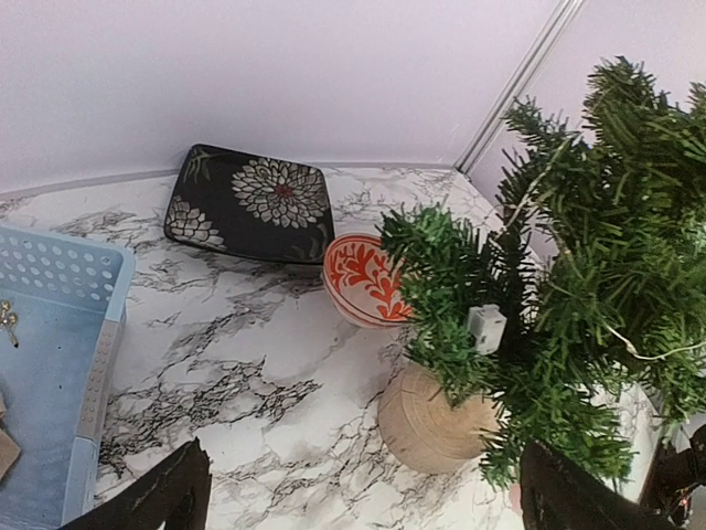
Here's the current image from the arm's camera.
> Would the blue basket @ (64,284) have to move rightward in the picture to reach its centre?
Yes.
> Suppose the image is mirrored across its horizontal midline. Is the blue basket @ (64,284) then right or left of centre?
Left.
